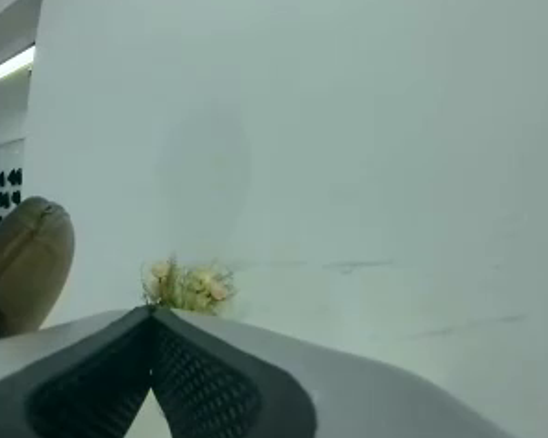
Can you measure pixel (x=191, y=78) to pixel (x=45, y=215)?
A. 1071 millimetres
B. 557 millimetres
B. 557 millimetres

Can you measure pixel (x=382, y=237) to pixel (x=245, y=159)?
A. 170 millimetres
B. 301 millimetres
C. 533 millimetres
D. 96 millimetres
B. 301 millimetres

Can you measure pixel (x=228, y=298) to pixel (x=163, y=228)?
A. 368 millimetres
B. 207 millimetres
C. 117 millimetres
B. 207 millimetres

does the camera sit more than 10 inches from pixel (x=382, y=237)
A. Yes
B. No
A. Yes

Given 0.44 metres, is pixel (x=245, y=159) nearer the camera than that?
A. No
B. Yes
A. No

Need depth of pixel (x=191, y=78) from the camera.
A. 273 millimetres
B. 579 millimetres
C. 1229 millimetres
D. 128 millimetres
B. 579 millimetres

